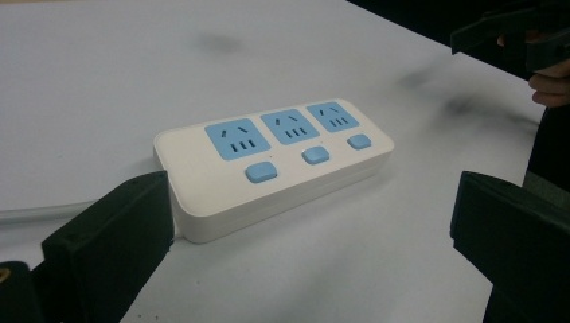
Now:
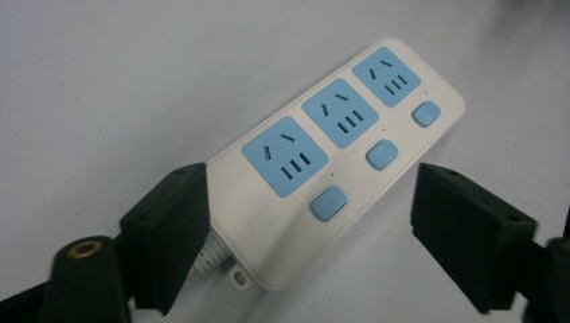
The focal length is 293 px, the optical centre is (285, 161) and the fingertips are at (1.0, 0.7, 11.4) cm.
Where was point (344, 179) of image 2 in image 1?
[279, 161]
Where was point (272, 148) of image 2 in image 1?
[228, 132]
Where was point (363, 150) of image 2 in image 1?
[301, 149]
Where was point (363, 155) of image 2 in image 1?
[300, 152]
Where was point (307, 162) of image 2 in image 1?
[252, 145]
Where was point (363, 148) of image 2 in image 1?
[301, 148]
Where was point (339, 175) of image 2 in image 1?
[276, 158]
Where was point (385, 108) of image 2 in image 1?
[325, 131]
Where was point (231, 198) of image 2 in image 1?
[184, 151]
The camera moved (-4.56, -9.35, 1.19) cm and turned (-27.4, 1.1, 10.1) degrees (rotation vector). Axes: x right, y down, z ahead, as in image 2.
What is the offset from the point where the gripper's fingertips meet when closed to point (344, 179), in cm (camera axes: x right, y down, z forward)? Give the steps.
In image 1: (279, 161)
Lens distortion: small
Without the rotation = (279, 161) rotated by (27.4, -1.1, -10.1) degrees = (259, 12)
Disparity in y = 12 - 179 = -167 px
Pixels from centre = 12 - 161 = -149 px
Depth = (focal length * move down - pixels from centre * move ahead) / disparity = (293 * (-9.35) - (-149) * 1.19) / (-167) = (-2739.55 - (-177.31)) / (-167) = -2562.24 / (-167) = 15.3 cm
Right of the camera = (x - centre x) * depth / focal length = (344 - 285) * 15.3 / 293 = 3.1 cm
Down from the camera = (y - centre y) * depth / focal length = (179 - 161) * 15.3 / 293 = 0.9 cm
From the fingertips = (right, down, depth) - fingertips = (3.1, 0.9, 15.3) - (1.0, 0.7, 11.4) = (2.1, 0.2, 3.9) cm
Is that point where the fingertips would close? no
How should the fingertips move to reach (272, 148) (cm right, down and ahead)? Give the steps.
In image 1: (228, 132)
Lens distortion: small
Without the rotation = (228, 132) rotated by (27.4, -1.1, -10.1) degrees = (192, -15)
Disparity in y = -15 - 148 = -163 px
Pixels from centre = -15 - 161 = -176 px
Depth = (focal length * move down - pixels from centre * move ahead) / disparity = (293 * (-9.35) - (-176) * 1.19) / (-163) = (-2739.55 - (-209.44)) / (-163) = -2530.11 / (-163) = 15.5 cm
Right of the camera = (x - centre x) * depth / focal length = (272 - 285) * 15.5 / 293 = -0.7 cm
Down from the camera = (y - centre y) * depth / focal length = (148 - 161) * 15.5 / 293 = -0.7 cm
From the fingertips = (right, down, depth) - fingertips = (-0.7, -0.7, 15.5) - (1.0, 0.7, 11.4) = (-1.7, -1.4, 4.1) cm
Is that point where the fingertips would close? no
